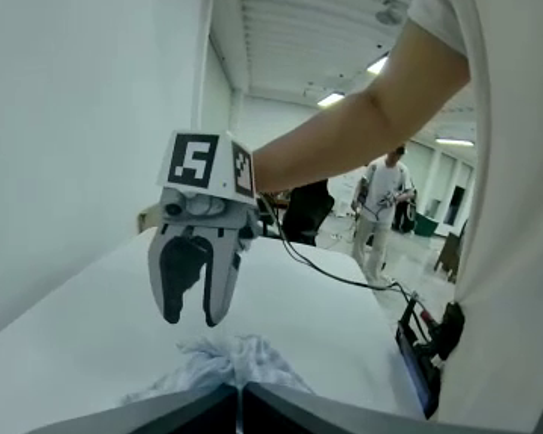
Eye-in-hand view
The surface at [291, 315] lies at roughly 346mm from the camera.
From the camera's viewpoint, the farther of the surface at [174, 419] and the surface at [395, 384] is the surface at [395, 384].
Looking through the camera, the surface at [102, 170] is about 602mm away.
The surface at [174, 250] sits 239mm from the camera.
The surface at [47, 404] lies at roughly 115mm from the camera.
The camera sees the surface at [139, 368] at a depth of 198mm.
